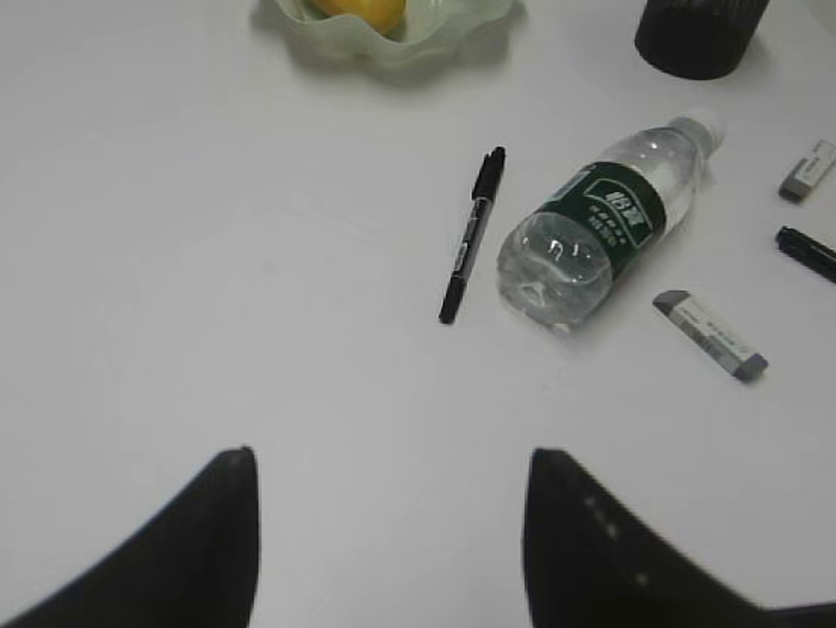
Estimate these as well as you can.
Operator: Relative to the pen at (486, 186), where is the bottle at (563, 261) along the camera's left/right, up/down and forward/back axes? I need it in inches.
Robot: 1.1 right, 2.0 down, 3.1 back
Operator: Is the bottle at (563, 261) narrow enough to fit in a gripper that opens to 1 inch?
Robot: Nope
